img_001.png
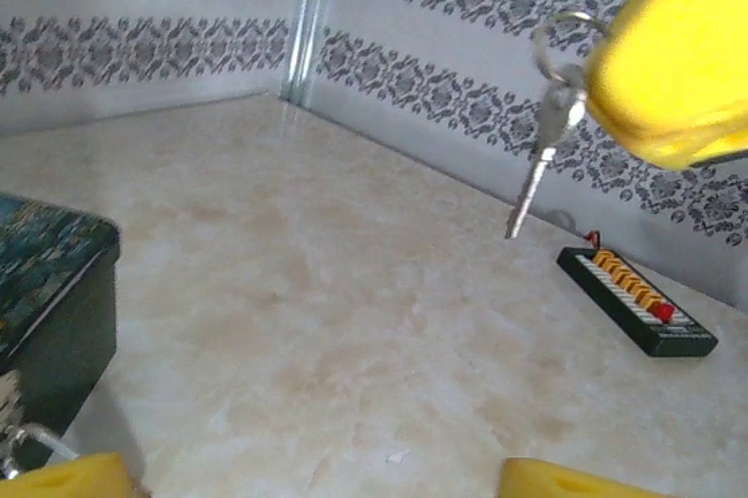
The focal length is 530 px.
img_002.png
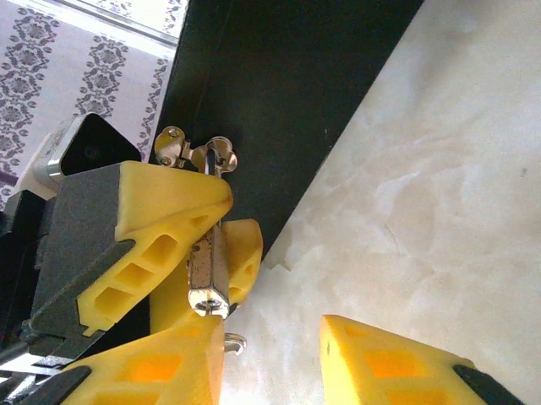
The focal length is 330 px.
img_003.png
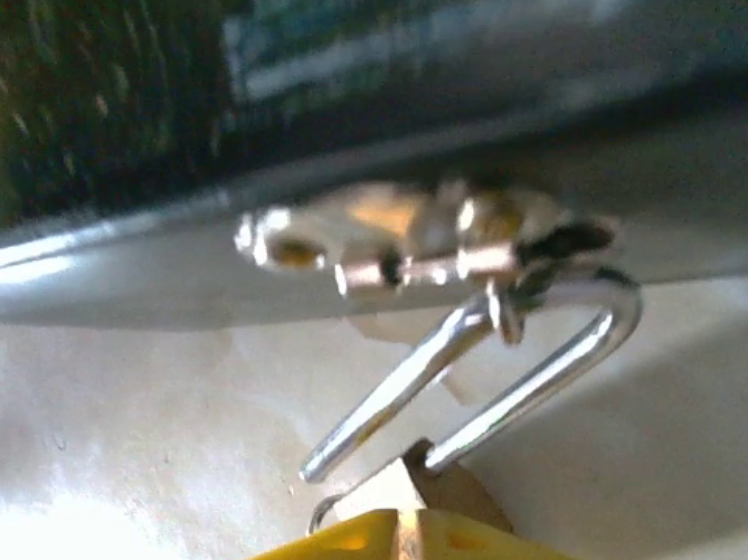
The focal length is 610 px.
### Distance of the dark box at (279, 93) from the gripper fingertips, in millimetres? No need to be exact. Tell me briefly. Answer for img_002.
The gap is 101 millimetres.

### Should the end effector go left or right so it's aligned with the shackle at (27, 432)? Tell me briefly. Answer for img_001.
Left, that's it.

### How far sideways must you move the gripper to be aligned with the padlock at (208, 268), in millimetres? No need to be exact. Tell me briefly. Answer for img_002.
21 millimetres to the left or so.

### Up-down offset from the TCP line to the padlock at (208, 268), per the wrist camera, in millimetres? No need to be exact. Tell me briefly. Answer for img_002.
Estimate: 6 millimetres up.

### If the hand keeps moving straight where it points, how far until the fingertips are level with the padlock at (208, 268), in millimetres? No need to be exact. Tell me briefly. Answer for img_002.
Looks like 21 millimetres.

